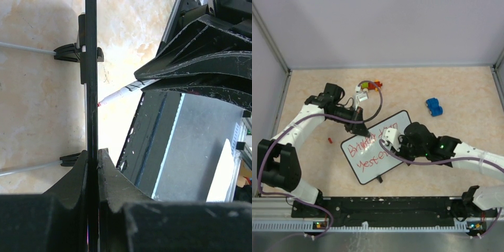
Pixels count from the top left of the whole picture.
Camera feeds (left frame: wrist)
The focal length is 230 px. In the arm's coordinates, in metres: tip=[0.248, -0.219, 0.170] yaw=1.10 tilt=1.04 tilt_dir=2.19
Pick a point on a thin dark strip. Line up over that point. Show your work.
Thin dark strip: at (91, 78)
Spot straight below the gripper: (12, 142)
Offset right in the picture ≈ -0.024 m (measured parallel to the ground, though from here the point appears right of the landing spot)
Offset up in the picture ≈ 0.043 m
Picture right, in the arm's axes = (cos(yaw), sin(yaw)) = (cos(1.10), sin(1.10)) = (0.454, 0.891)
Picture up, in the arm's axes = (-sin(yaw), cos(yaw)) = (-0.891, 0.454)
Move = offset right × picture right + offset up × picture up = -0.024 × (0.454, 0.891) + 0.043 × (-0.891, 0.454) = (-0.049, -0.002) m
Goal = tip + move = (0.248, -0.219) + (-0.049, -0.002) = (0.199, -0.221) m
Distance to move = √((-0.049)² + (-0.002)²) = 0.049 m
Lined up already (within 0.02 m)? 0.049 ≥ 0.02, so no
